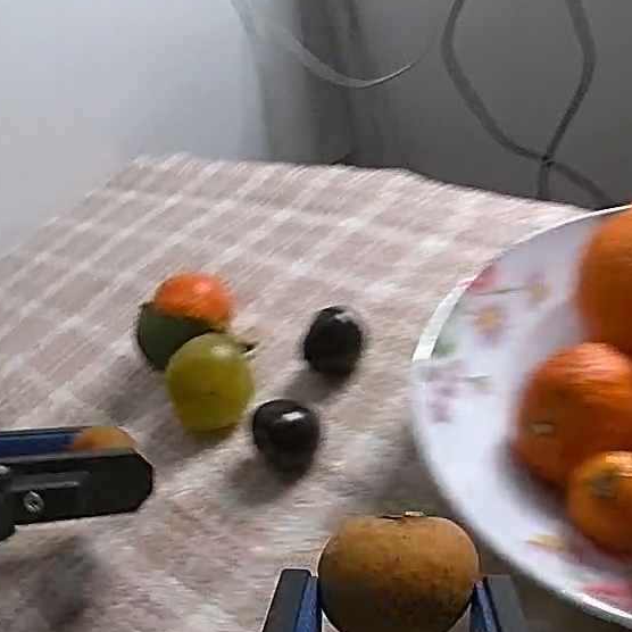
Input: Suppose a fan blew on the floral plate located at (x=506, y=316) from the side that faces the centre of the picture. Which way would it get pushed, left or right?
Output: right
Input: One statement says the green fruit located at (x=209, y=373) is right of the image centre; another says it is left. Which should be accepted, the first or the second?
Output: the second
